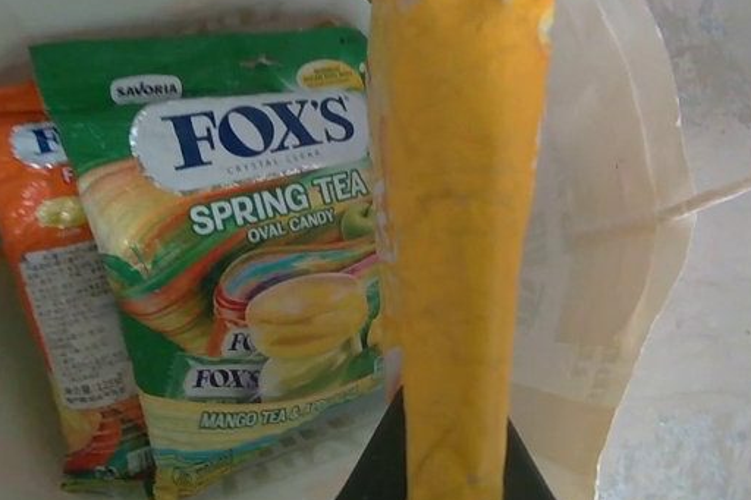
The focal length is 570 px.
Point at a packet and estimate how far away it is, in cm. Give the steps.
Position in the image: (216, 148)
Endpoints: (195, 36), (301, 422)
Span in pixels = sqrt((301 - 195)^2 + (422 - 36)^2) = 400 px
Physical span ≈ 15.3 cm
Depth = focal length * physical span / span in pixels = 570 * 15.3 / 400 = 21.8 cm
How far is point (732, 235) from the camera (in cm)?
50.7
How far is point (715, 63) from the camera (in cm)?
51.5
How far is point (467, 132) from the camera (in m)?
0.07
